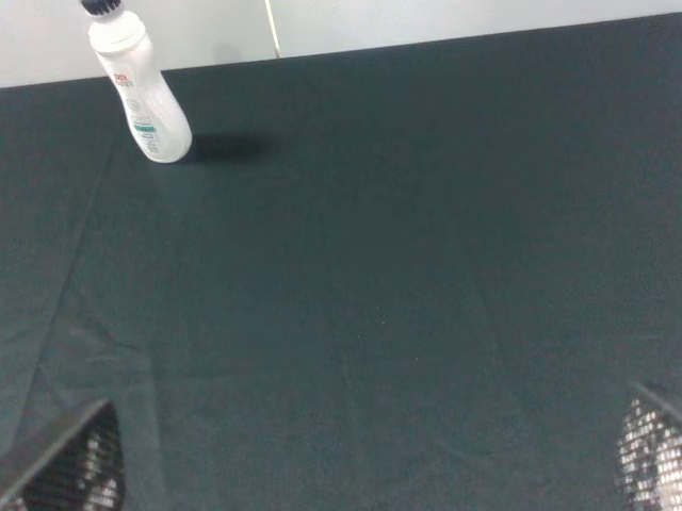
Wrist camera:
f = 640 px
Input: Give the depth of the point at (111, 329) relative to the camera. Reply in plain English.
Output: From the viewpoint of this photo, the point at (111, 329) is 472 mm away.
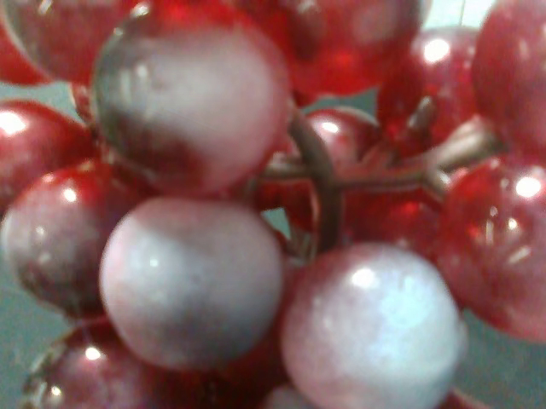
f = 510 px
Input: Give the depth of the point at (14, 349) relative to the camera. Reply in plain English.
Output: From the viewpoint of this photo, the point at (14, 349) is 361 mm away.
